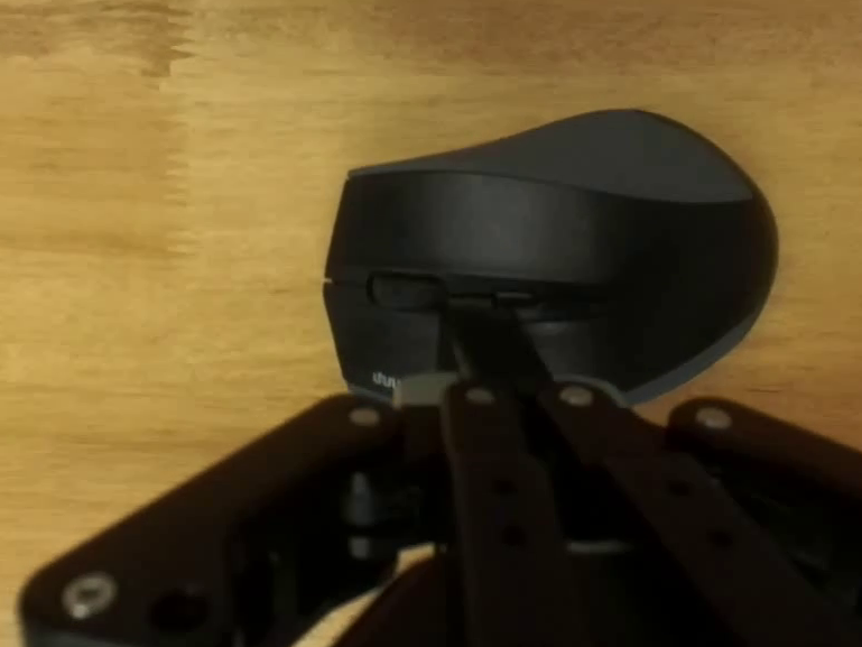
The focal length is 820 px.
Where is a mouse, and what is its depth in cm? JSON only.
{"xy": [592, 223], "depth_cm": 17.2}
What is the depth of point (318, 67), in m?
0.202
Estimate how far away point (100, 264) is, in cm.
21.2
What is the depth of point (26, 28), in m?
0.204
